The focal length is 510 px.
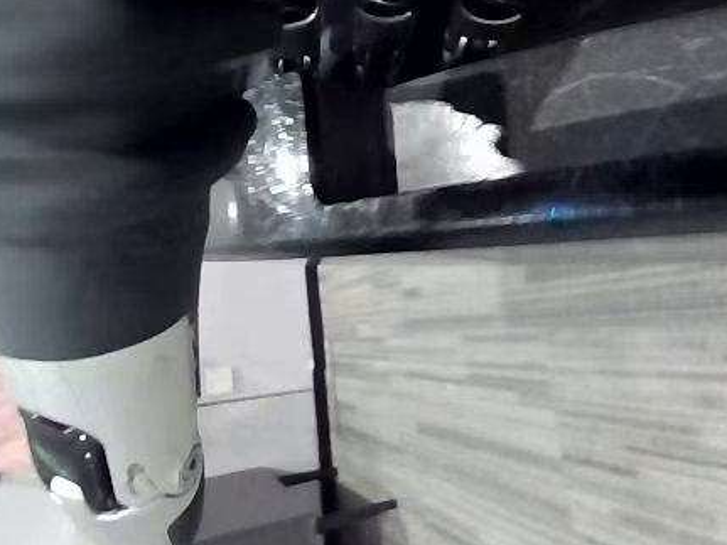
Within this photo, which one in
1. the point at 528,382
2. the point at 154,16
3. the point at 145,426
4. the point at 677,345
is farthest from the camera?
the point at 528,382

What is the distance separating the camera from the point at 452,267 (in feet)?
3.406

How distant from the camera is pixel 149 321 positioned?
170 mm

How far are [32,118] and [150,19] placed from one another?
33 millimetres

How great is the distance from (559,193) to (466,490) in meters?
1.057

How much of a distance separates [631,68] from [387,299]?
115.0 cm

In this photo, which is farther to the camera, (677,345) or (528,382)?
(528,382)

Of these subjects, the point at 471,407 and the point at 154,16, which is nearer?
the point at 154,16

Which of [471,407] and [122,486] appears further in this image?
[471,407]

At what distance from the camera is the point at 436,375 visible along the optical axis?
113.1cm

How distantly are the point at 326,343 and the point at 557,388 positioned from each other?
95.1 centimetres

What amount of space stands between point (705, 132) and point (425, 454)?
1172mm

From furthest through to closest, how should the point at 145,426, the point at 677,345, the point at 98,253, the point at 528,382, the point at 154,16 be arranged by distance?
the point at 528,382 > the point at 677,345 > the point at 145,426 > the point at 98,253 > the point at 154,16

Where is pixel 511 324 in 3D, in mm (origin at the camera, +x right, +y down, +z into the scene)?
(260, 91, 915)

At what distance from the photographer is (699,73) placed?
12.8 centimetres

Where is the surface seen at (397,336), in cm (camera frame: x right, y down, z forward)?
(8.2, 15.6, 125.8)

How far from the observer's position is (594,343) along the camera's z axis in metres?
0.778

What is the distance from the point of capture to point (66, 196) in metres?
0.116

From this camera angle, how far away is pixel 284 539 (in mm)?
1121

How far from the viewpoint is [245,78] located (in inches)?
5.33

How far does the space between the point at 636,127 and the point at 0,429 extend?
1.538m

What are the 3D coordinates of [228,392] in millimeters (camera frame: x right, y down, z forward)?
(-416, 369, 1549)

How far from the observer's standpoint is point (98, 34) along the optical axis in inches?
3.45
